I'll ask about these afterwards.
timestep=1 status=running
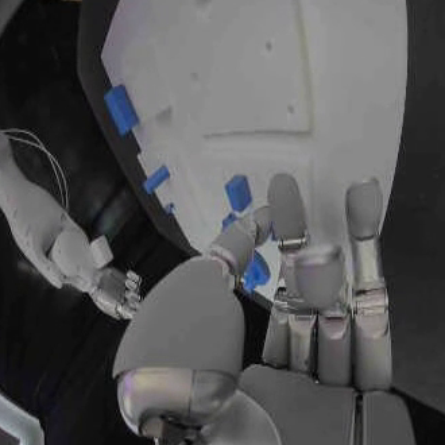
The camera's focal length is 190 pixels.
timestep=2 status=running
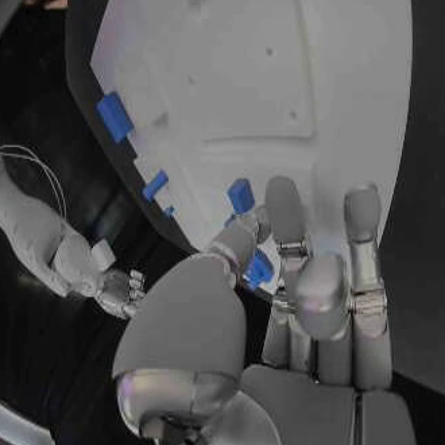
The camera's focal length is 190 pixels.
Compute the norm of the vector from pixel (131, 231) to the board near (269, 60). 55.3 inches
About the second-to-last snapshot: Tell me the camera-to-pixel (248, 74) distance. 4.1 inches
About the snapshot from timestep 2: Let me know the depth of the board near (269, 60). 3.4 inches
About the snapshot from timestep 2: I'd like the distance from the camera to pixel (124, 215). 47.5 inches
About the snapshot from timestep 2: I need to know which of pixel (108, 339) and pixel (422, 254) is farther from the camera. pixel (108, 339)
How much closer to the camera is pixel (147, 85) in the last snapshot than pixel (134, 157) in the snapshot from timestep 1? 9.9 inches
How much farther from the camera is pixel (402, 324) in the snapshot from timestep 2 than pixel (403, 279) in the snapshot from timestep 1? 1.0 inches
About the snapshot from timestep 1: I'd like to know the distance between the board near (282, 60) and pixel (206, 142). 4.2 inches
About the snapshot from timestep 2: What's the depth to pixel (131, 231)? 51.1 inches
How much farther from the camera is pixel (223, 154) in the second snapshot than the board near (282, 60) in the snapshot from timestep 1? 3.2 inches
